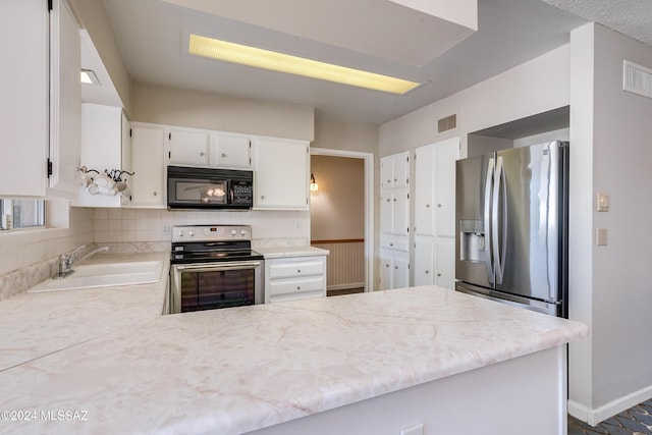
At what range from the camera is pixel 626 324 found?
216 centimetres

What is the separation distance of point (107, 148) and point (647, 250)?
400cm

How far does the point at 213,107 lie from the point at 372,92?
1.63 m

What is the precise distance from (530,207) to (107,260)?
10.3ft

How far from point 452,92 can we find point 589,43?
4.03 feet

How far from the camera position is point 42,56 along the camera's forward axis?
41.2 inches

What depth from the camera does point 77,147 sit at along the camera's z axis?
4.44 ft

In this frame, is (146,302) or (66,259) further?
(66,259)

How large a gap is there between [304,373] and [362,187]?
5.38 meters

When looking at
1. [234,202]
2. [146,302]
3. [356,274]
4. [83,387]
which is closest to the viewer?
[83,387]

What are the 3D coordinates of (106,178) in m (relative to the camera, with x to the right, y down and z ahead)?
(-1.41, -0.25, 2.04)

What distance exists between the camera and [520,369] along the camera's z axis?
95 cm

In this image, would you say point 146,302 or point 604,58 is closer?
point 146,302

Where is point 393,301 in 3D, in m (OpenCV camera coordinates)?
(0.27, 0.33, 1.25)

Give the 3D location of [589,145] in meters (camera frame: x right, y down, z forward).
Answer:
(1.68, -0.46, 2.02)

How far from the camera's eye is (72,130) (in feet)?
4.17

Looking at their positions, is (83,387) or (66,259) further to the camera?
(66,259)

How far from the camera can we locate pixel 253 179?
325 cm

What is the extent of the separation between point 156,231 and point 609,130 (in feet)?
12.4

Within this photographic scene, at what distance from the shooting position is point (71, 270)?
1.97 meters

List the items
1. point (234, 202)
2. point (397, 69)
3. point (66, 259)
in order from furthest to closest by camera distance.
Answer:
point (234, 202)
point (397, 69)
point (66, 259)

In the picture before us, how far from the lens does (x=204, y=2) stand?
109cm

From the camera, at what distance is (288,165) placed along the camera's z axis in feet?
11.4
